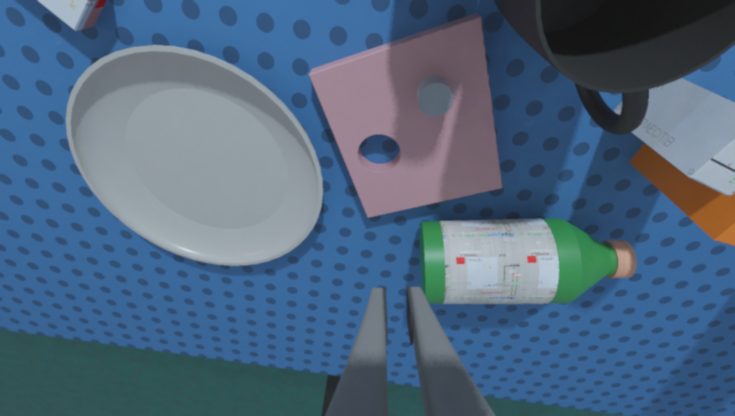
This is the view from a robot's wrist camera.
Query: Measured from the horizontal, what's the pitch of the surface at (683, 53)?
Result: approx. 89 deg
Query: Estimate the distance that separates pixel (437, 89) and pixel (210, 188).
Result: approx. 208 mm
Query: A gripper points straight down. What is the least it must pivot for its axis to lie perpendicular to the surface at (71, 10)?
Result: approx. 0 deg
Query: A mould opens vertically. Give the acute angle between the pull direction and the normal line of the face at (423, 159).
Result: approx. 0 deg
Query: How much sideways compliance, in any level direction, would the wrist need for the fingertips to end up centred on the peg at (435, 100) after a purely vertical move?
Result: approx. 37 mm
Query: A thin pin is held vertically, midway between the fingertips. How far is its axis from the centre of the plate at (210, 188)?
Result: approx. 159 mm
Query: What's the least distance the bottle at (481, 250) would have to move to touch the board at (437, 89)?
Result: approx. 14 mm
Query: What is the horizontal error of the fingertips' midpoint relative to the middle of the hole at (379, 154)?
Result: approx. 22 mm
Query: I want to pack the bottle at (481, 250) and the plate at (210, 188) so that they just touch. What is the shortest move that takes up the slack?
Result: approx. 84 mm
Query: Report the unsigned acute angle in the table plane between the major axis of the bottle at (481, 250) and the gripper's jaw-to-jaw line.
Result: approx. 3 deg
